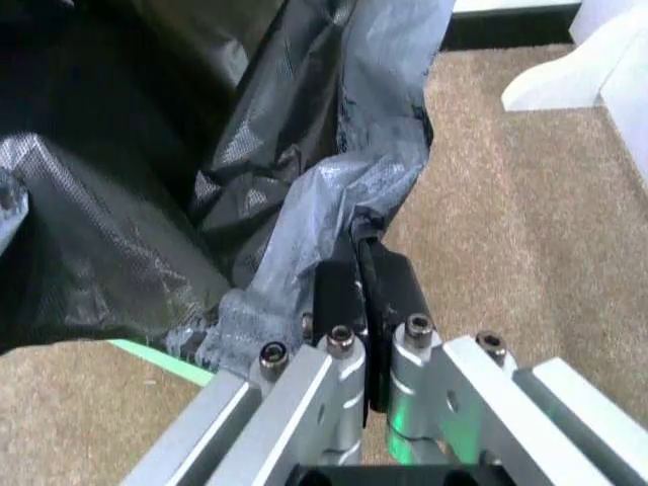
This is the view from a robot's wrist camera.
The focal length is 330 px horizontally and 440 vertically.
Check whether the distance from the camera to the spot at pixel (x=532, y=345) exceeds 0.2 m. yes
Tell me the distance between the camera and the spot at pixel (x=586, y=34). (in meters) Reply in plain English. 0.523 m or so.
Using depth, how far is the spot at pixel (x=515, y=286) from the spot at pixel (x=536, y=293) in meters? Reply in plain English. 0.025 m or so.
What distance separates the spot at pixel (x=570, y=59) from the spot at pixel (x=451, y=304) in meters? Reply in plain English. 0.343 m or so.
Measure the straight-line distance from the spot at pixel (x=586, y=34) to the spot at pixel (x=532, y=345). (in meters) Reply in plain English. Roughly 0.406 m in a straight line.
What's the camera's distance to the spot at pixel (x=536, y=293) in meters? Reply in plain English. The depth is 0.415 m.
